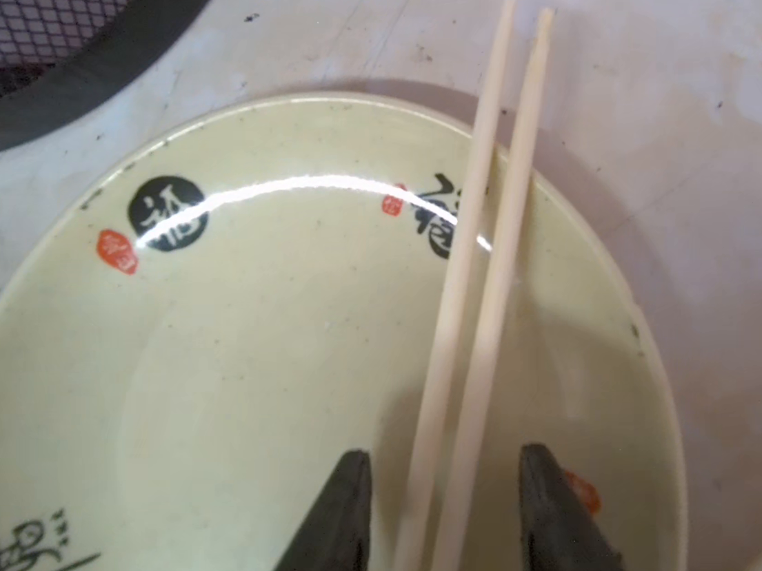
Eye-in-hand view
> Along the approach axis only, how far from the fingertips to the cream plate seen at 207,342? Report lengths in cm. Round it.
Still 3 cm.
> What's the left-right and up-down distance between where the gripper is pointing and the cream plate seen at 207,342? Report lengths in cm. Round it.
The offset is 6 cm to the left and 1 cm up.
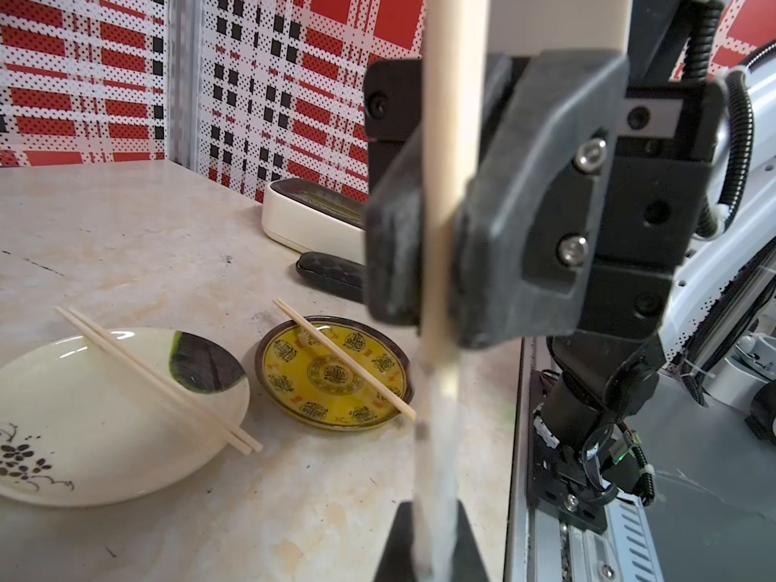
> Along the approach axis only, how far from the fingertips to the cream plate seen at 71,434? Report lengths in cm. Round it.
Still 11 cm.
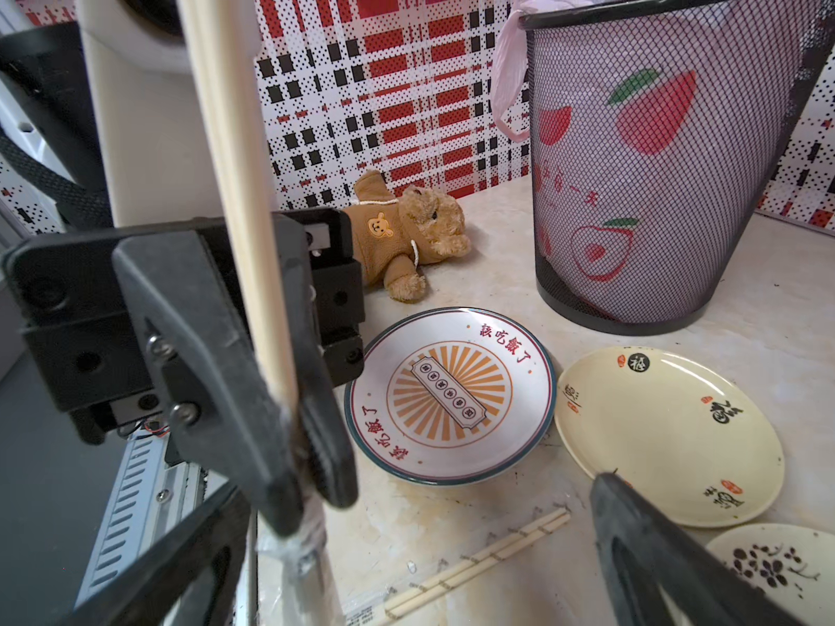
> Along the approach axis only, how far from the fingertips to the flowered plate seen at 793,572? Report lengths in cm. Round it.
Still 6 cm.
